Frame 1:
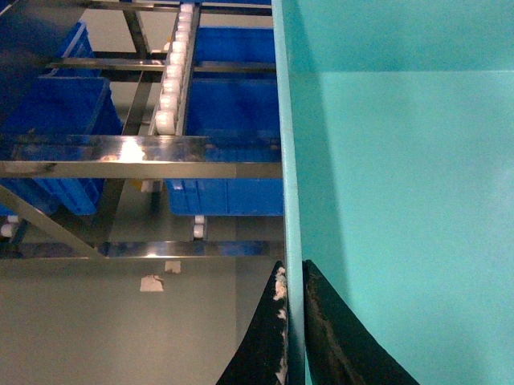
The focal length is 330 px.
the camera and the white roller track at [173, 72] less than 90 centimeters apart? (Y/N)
Y
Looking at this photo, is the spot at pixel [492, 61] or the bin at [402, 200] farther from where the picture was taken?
spot at pixel [492, 61]
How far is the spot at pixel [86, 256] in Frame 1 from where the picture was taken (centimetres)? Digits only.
73.8
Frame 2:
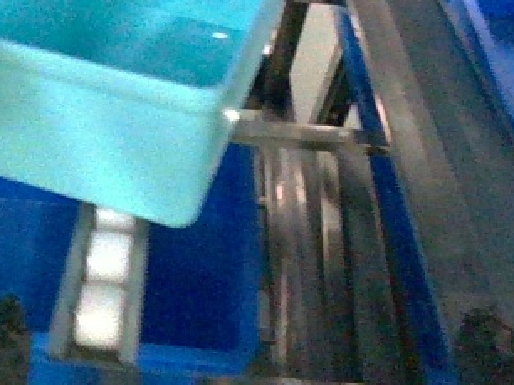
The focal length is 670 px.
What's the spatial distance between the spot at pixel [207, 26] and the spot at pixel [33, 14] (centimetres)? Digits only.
14.2
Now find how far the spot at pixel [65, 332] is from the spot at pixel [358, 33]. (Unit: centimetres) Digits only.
38.3
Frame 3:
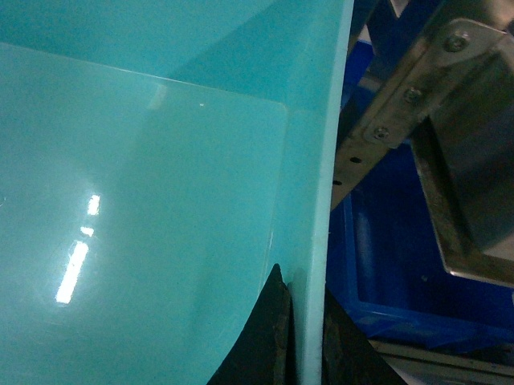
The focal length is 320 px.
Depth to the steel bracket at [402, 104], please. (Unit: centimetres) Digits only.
28.0
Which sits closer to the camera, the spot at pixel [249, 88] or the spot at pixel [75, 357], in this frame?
spot at pixel [75, 357]
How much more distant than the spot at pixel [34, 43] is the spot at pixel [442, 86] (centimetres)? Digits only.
5.6
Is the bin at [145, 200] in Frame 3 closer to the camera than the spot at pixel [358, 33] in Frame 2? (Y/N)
Y
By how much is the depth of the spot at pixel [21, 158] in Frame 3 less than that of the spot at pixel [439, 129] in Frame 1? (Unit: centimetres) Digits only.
4.1
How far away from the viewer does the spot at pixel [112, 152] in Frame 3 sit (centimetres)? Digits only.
19.0
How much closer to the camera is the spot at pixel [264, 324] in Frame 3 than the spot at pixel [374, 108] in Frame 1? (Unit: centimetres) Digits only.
15.6
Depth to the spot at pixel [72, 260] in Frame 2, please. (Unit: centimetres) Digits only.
36.5
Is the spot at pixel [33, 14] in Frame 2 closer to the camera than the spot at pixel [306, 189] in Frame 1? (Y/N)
N
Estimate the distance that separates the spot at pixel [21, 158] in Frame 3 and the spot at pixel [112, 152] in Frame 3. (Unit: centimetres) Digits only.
4.9
